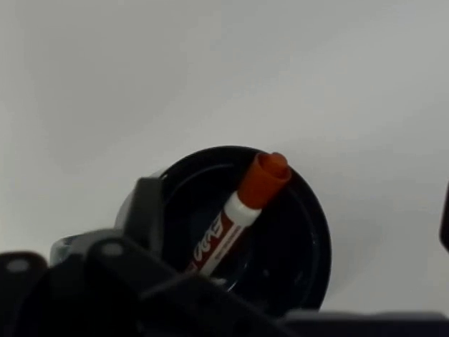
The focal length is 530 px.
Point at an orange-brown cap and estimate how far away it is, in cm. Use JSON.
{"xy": [266, 177], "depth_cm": 23.9}
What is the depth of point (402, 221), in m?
0.38
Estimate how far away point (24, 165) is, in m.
0.31
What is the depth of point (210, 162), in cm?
25.0
